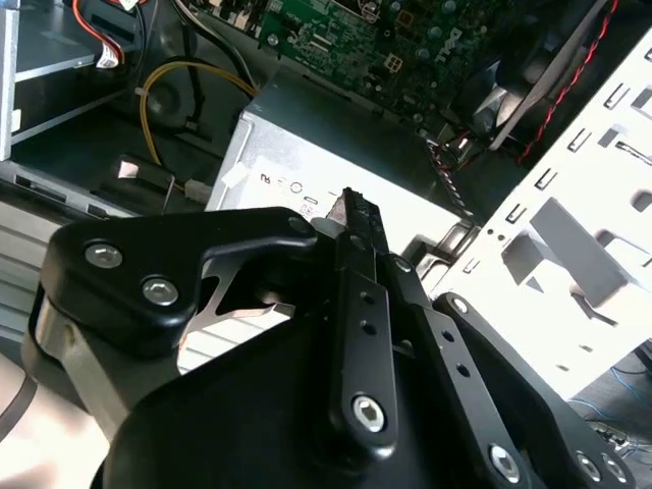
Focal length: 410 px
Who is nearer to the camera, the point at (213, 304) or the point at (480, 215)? The point at (213, 304).
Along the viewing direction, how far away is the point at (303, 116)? 23.7 centimetres.
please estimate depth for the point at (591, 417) 182.4 centimetres.
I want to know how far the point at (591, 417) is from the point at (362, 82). 213.0 centimetres.
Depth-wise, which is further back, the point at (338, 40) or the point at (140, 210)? The point at (338, 40).
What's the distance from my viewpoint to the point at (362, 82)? 32.2 centimetres.
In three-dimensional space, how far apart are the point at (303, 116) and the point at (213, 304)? 16.5 centimetres.
